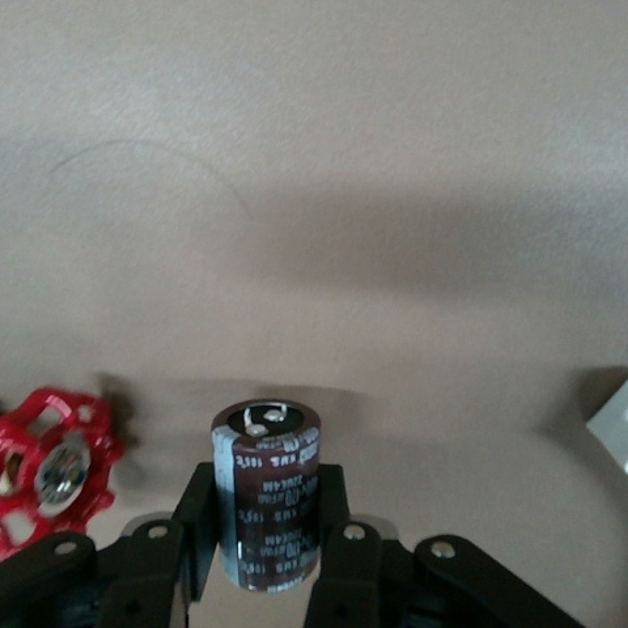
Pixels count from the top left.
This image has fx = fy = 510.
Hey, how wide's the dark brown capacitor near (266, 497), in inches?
1.1 inches.
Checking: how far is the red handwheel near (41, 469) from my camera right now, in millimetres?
143 millimetres.
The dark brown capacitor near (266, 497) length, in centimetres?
5.1 centimetres.
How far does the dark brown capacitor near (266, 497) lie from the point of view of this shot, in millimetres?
129 millimetres.
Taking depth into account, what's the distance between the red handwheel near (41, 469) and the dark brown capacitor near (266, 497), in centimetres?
6.6 centimetres.
